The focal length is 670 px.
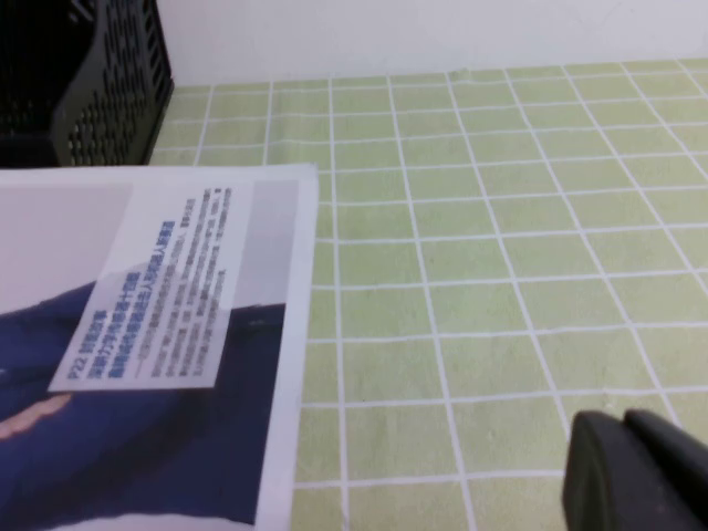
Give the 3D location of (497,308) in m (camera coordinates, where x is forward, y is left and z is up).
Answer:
(0.323, -0.073, -0.017)

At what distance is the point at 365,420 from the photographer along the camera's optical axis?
0.276 meters

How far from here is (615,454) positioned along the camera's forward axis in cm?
9.5

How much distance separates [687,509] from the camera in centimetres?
8.1

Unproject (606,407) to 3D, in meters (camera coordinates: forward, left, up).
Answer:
(0.279, -0.108, -0.056)

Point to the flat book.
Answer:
(249,354)

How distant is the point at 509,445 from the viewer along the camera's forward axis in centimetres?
26.6

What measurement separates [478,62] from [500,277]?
0.230 metres

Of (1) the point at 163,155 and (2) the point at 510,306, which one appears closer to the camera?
(2) the point at 510,306

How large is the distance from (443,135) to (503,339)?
179 mm

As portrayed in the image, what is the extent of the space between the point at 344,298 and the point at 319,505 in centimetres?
11.0

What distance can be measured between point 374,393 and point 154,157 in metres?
0.229

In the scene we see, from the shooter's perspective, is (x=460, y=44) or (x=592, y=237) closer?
(x=592, y=237)

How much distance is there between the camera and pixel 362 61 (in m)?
0.497

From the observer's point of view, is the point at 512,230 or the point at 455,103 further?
the point at 455,103

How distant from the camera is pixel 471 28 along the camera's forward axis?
19.16 inches

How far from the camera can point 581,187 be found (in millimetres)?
394

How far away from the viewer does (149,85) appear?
43.3 cm
